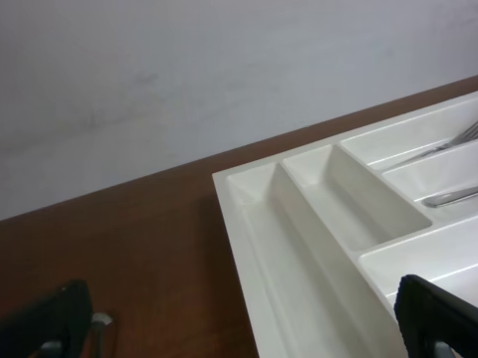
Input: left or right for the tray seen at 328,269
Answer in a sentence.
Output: With respect to the fingers, the tray seen at 328,269 is located on the right.
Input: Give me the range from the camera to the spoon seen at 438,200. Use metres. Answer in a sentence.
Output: The spoon seen at 438,200 has a depth from the camera of 0.367 m.
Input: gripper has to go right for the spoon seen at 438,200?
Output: yes
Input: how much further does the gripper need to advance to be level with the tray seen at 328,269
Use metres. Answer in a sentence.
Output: The forward offset of the tray seen at 328,269 from the gripper's fingertips along the gripper's axis is 0.166 m.
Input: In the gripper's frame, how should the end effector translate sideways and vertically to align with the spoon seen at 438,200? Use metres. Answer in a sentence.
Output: The sideways and vertical offset from the gripper's axis to the spoon seen at 438,200 is 0.220 m right and 0.111 m down.
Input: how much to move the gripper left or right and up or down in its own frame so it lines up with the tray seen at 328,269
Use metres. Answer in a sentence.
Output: To line the gripper up with the tray seen at 328,269 in its own frame, it should move 0.078 m right and 0.139 m down.
